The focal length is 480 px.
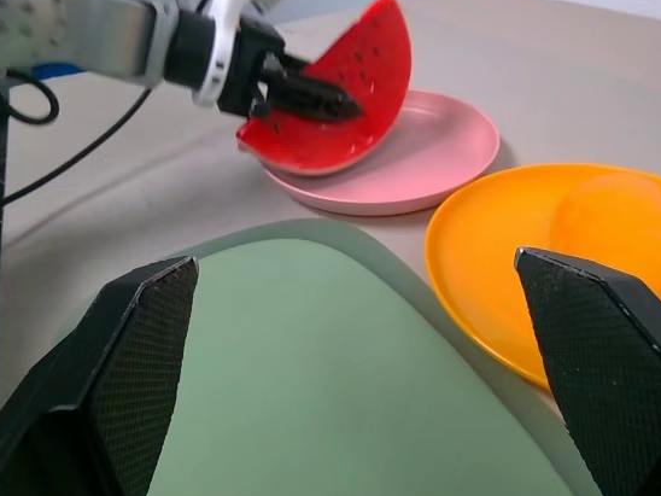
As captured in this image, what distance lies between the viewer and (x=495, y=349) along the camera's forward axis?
0.726ft

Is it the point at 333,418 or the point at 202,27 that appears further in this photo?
the point at 202,27

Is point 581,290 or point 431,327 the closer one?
point 581,290

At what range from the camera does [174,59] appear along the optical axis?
0.298m

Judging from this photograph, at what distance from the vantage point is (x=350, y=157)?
1.191 feet

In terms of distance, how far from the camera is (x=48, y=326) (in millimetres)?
280

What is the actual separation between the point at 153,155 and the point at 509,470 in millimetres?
375

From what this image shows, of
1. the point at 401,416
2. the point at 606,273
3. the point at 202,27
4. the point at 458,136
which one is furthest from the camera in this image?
the point at 458,136

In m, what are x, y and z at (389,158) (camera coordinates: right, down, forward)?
(0.047, -0.072, 0.385)

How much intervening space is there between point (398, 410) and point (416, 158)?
220 mm

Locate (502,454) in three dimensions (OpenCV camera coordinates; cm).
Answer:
(7.1, 8.6, 20.1)

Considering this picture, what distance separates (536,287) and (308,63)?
0.288 meters

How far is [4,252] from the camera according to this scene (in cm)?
34.1

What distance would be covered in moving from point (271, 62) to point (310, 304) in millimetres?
162

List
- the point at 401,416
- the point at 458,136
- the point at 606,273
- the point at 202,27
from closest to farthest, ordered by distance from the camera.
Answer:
the point at 606,273, the point at 401,416, the point at 202,27, the point at 458,136

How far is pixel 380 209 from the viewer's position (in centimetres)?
31.9

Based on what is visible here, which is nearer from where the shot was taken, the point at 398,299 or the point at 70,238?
the point at 398,299

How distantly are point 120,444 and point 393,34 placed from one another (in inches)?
13.26

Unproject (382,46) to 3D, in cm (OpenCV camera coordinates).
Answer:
(3.8, -14.5, 34.2)

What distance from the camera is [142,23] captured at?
27.6 cm

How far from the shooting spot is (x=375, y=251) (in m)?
0.301

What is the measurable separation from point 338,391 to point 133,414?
0.563ft

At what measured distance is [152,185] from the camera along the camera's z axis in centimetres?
39.2
